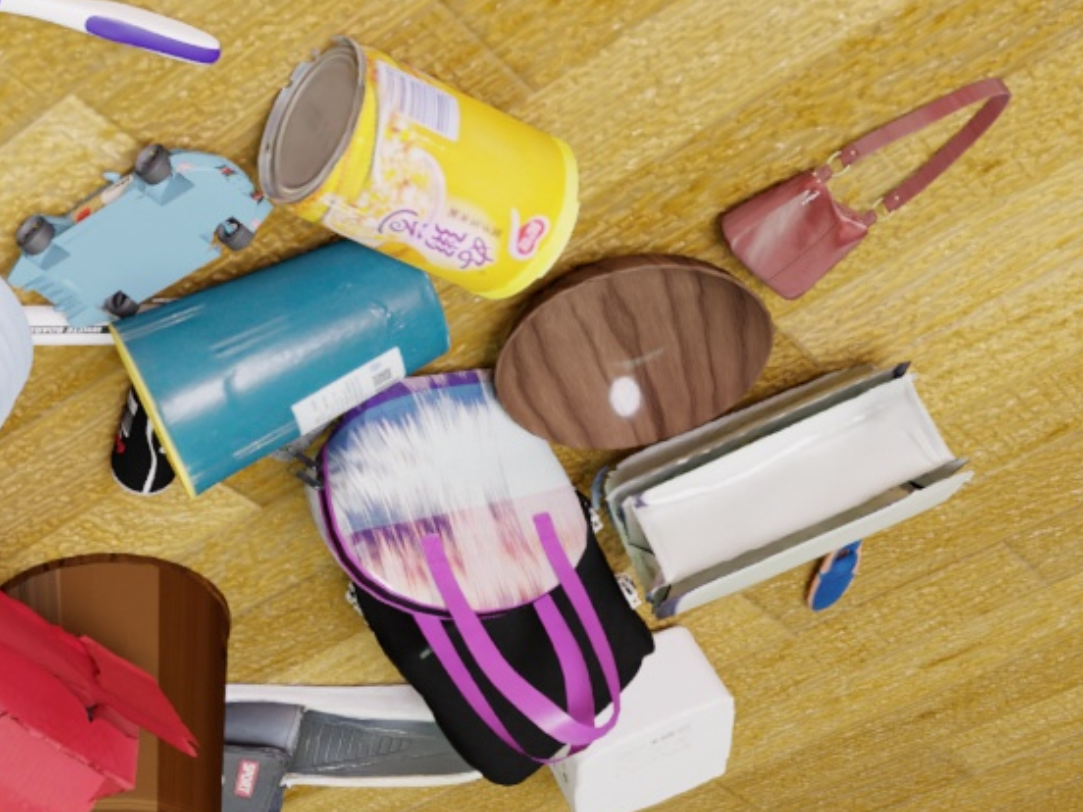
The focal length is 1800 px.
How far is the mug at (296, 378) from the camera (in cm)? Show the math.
Edge pixels: (148, 422), (425, 273)
Physical span ≈ 12.6 cm
Apparent span = √((425 − 148)² + (422 − 273)²) = 315 px
Depth = focal length × physical span ÷ apparent span = 1800 × 12.6 ÷ 315 = 72.0 cm
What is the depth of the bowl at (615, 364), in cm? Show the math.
Edge pixels: (499, 351), (770, 351)
Physical span ≈ 11.7 cm
Apparent span = 770 − 499 = 271 px
Depth = focal length × physical span ÷ apparent span = 1800 × 11.7 ÷ 271 = 77.7 cm
